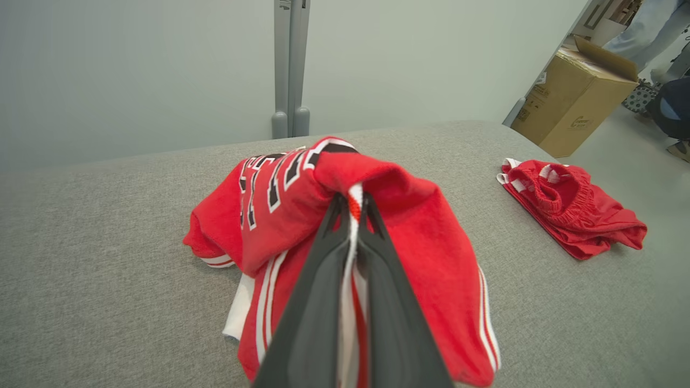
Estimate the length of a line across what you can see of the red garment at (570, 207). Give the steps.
Physical span ~ 7.6 cm
Endpoints: (549, 232), (591, 183)
Span in the image = sqrt((591 - 549)**2 + (232 - 183)**2) = 65 px
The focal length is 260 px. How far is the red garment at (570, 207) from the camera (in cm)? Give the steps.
Distance = focal length * physical span / span in the image = 260 * 7.6 / 65 = 30.4 cm
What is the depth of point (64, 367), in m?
0.140
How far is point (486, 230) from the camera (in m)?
0.286
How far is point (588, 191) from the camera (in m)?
0.298
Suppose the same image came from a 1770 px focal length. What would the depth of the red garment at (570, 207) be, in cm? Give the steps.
Distance = focal length * physical span / span in the image = 1770 * 7.6 / 65 = 207.0 cm
